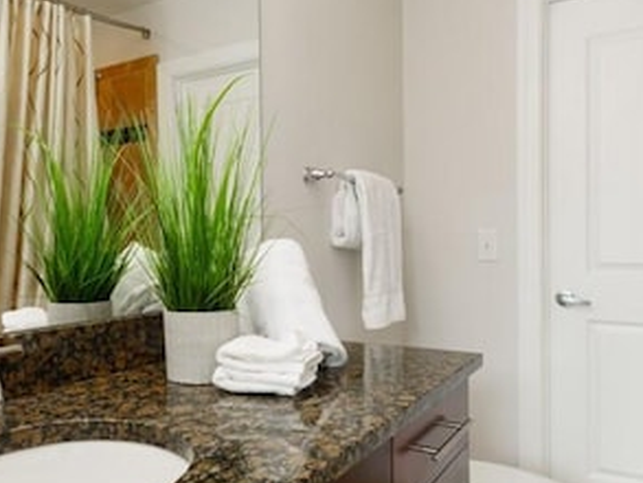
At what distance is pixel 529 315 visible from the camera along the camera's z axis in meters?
2.23

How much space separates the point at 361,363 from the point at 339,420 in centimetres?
42

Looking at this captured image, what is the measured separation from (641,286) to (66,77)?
1922mm

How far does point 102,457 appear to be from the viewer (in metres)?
0.81

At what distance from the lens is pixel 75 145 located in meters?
1.08

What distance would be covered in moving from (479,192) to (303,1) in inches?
38.6

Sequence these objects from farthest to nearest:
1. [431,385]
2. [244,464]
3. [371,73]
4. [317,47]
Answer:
[371,73]
[317,47]
[431,385]
[244,464]

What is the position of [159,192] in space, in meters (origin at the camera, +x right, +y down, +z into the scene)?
(-0.32, -0.10, 1.15)

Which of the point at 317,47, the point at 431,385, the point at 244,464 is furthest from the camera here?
the point at 317,47

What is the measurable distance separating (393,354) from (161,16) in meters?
0.90

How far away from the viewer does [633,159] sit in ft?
7.09

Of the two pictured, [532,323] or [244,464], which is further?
[532,323]

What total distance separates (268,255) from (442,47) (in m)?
1.43

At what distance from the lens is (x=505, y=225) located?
7.44ft

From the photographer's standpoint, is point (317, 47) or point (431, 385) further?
point (317, 47)

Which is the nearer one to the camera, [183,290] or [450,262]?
[183,290]

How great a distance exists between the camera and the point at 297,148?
1724 mm

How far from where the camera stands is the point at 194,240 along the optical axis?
1.09 m

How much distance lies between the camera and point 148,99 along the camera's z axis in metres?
1.24

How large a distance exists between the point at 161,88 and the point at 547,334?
1638 millimetres

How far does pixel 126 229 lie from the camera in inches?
46.0

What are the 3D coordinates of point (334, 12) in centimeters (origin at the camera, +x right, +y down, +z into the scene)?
(3, -72, 193)

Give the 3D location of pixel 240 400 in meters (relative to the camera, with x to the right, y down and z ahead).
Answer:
(-0.14, 0.26, 0.99)
